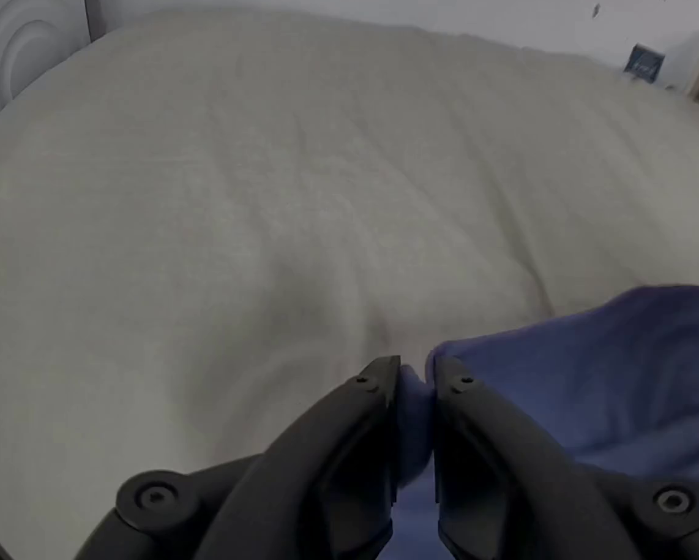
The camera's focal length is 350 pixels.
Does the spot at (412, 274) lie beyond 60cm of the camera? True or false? false
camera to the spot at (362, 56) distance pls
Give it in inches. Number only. 20.5
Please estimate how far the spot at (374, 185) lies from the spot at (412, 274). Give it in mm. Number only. 102
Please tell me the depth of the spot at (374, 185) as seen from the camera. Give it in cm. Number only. 31.5
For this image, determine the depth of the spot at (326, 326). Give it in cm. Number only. 23.7
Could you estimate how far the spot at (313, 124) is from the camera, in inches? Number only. 14.5
